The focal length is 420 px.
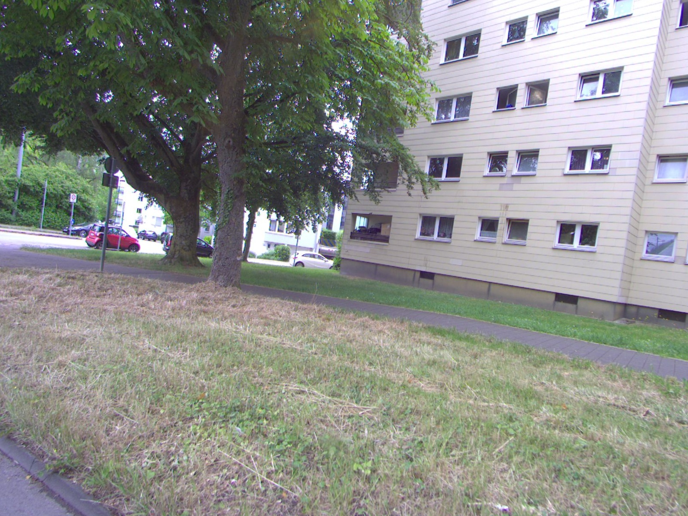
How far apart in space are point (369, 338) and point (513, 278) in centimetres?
1212

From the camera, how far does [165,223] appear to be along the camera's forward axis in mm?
68376

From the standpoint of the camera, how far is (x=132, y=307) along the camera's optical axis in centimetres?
644

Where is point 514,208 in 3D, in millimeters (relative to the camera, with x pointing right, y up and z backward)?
(6765, 1899, -16582)

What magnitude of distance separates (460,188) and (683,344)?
10.1 metres

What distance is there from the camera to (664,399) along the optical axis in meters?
4.80

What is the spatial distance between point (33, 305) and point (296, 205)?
14.8 m

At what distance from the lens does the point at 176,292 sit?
27.4 feet

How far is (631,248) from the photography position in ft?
46.6

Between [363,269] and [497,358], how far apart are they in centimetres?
1621

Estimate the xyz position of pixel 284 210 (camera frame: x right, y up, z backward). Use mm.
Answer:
(-2572, 1979, -18770)

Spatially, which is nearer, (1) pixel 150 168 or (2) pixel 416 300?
(2) pixel 416 300

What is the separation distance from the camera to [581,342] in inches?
343

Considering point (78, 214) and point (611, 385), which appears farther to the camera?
point (78, 214)

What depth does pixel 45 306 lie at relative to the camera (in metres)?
5.90

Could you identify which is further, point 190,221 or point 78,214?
point 78,214

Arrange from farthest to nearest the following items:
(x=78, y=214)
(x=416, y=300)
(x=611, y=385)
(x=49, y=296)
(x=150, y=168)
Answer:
(x=78, y=214) → (x=150, y=168) → (x=416, y=300) → (x=49, y=296) → (x=611, y=385)

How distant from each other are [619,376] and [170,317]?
6.42 metres

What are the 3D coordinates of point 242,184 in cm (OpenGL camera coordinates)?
(-202, 141, -865)

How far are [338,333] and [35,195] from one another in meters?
43.9

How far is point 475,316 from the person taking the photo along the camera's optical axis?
35.9 ft

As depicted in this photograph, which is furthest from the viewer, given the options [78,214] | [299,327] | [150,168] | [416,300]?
[78,214]

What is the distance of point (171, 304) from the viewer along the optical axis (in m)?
7.04
